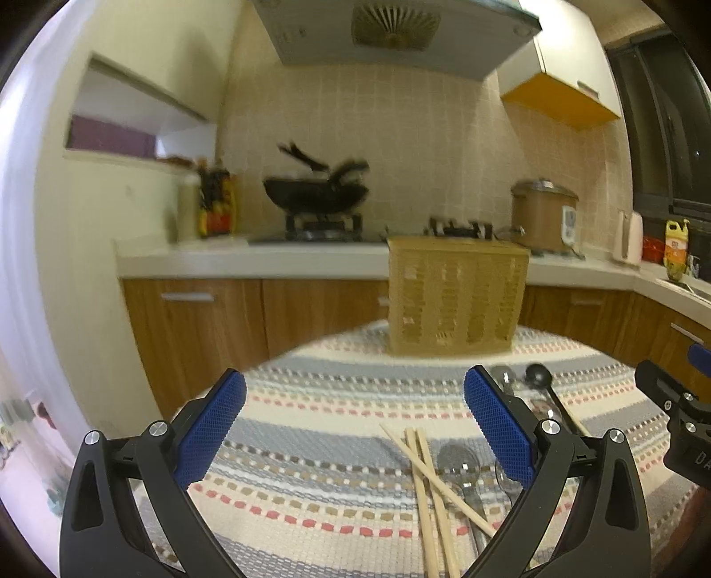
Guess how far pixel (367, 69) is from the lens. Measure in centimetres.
84.7 centimetres
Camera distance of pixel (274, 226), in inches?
40.6 inches
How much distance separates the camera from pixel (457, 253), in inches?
11.6 inches
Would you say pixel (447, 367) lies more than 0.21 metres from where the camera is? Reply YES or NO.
YES
